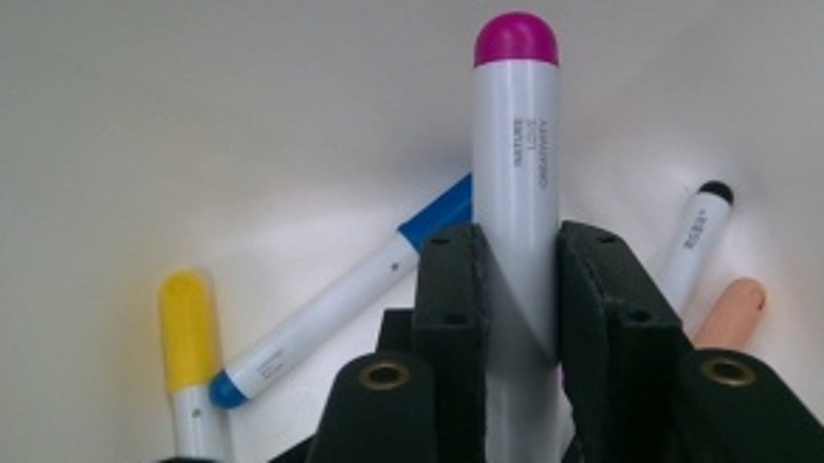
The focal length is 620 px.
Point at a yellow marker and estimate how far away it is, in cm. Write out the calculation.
Location: (184, 297)
Opposite edges: (168, 372), (218, 366)
Apparent size = √((218 − 168)² + (372 − 366)²) = 50 px
Actual size ≈ 1.7 cm
Depth = focal length × actual size ÷ apparent size = 620 × 1.7 ÷ 50 = 21.1 cm
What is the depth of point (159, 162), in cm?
20.2
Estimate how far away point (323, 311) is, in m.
0.234
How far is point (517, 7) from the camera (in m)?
0.178
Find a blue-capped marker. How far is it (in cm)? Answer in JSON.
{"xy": [309, 326], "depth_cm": 23.1}
